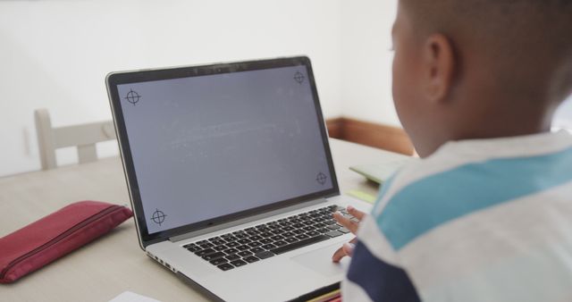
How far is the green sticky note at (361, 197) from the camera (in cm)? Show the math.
Edge pixels: (348, 190), (375, 200)
Actual size ≈ 5.3 cm
Size in the image = √((375 - 348)² + (200 - 190)²) = 29 px
Focal length ≈ 600 px
Depth = focal length × actual size / size in the image = 600 × 5.3 / 29 = 109.7 cm
